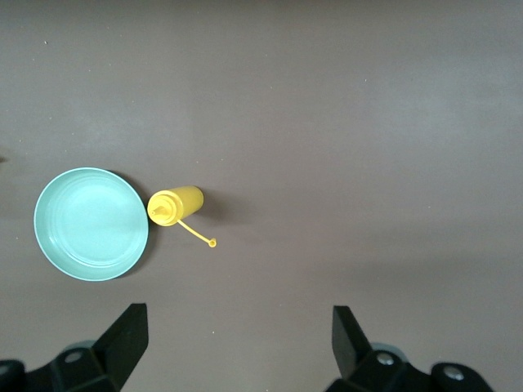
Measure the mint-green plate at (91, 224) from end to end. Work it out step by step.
Actual span ≈ 19.6 cm
Edge pixels: (34, 224), (147, 224)
Apparent span = 147 - 34 = 113 px
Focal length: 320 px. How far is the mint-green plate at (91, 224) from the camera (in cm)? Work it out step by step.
Depth = focal length * actual span / apparent span = 320 * 19.6 / 113 = 55.5 cm
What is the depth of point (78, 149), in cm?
55.1
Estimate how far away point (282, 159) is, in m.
0.55
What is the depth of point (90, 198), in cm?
55.3
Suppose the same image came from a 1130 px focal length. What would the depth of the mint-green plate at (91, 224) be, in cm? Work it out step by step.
Depth = focal length * actual span / apparent span = 1130 * 19.6 / 113 = 196.0 cm
